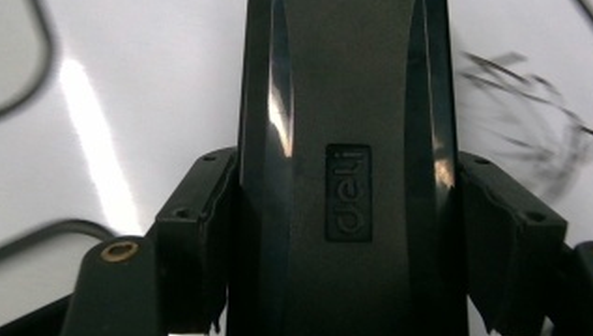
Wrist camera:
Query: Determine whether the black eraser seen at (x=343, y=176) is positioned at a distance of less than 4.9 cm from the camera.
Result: no
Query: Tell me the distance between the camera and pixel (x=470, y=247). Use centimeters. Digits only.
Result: 7.3
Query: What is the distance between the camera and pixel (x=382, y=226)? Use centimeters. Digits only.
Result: 7.2
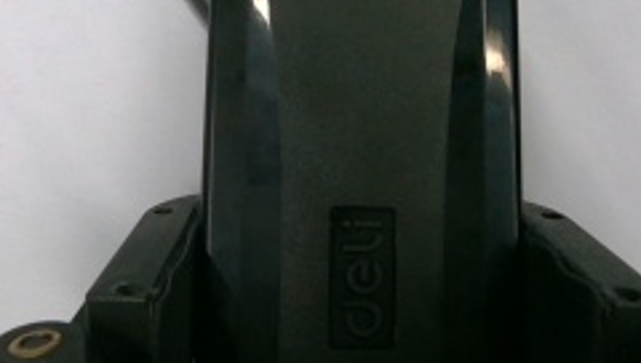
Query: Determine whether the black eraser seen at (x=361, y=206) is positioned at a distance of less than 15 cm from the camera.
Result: yes
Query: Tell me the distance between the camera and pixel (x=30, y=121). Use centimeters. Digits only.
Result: 10.9
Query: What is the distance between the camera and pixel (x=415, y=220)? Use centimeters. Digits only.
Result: 7.6
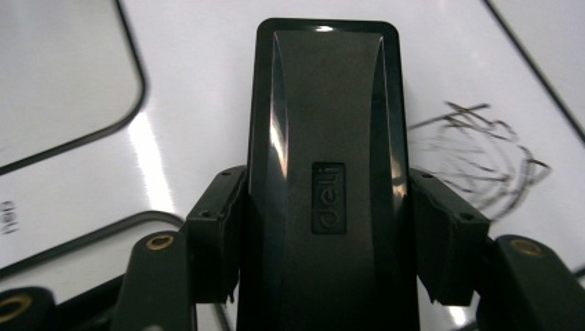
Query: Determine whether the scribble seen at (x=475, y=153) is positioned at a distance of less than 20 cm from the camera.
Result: yes
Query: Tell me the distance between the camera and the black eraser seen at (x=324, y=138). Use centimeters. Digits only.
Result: 7.8
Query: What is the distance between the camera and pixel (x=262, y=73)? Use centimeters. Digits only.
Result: 8.5
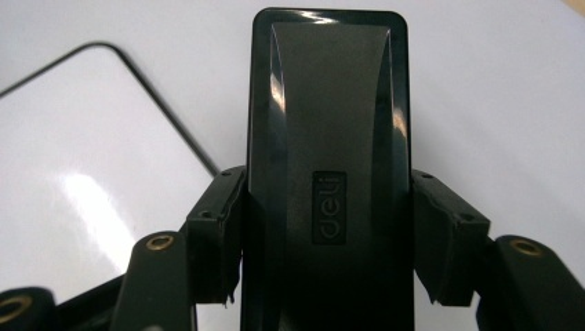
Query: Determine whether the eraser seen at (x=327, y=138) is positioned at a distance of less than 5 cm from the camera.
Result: no
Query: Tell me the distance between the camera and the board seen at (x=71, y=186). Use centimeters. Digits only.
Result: 16.0
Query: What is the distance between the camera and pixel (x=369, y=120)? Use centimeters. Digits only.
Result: 8.0
